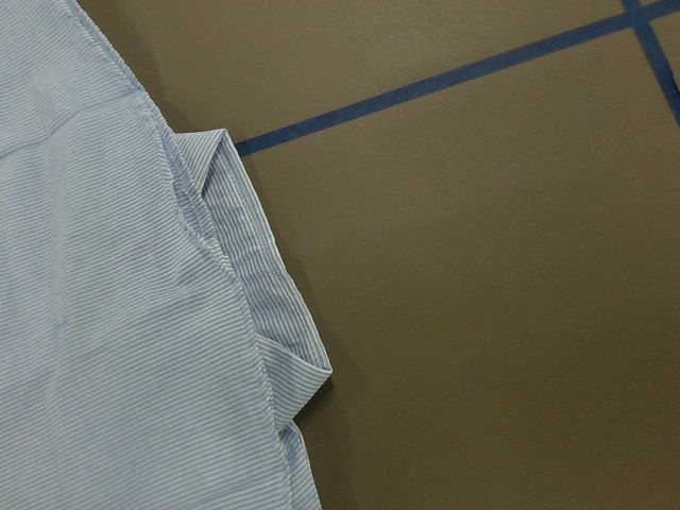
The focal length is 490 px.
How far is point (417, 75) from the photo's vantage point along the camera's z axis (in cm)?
30.0

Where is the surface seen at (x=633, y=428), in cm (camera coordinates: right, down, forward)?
(14.8, 8.9, 24.9)

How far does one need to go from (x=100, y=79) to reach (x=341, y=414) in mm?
269

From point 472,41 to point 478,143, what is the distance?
0.066 meters

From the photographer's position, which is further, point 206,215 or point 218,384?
point 206,215

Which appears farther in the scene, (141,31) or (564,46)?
(141,31)

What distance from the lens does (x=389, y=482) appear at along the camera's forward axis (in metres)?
0.260

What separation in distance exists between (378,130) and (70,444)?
254 mm

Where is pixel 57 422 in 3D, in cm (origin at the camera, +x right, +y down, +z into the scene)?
(-16.3, 9.7, 28.2)

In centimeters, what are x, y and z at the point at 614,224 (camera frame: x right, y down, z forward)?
(14.9, -1.6, 26.7)

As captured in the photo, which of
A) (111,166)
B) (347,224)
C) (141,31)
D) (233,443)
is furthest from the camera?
(141,31)

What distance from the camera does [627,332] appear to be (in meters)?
0.257

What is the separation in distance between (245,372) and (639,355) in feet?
0.675

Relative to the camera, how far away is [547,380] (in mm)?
258

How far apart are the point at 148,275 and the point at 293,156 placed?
0.113 meters

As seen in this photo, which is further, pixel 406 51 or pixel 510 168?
pixel 406 51

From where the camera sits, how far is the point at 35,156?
326 millimetres

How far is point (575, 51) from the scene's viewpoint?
0.288m

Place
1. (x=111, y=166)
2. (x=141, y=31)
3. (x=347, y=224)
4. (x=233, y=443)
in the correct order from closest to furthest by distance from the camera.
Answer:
(x=233, y=443) → (x=347, y=224) → (x=111, y=166) → (x=141, y=31)

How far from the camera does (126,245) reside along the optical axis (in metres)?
0.297

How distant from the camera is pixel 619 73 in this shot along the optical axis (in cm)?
28.2

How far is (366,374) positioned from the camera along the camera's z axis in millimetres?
272
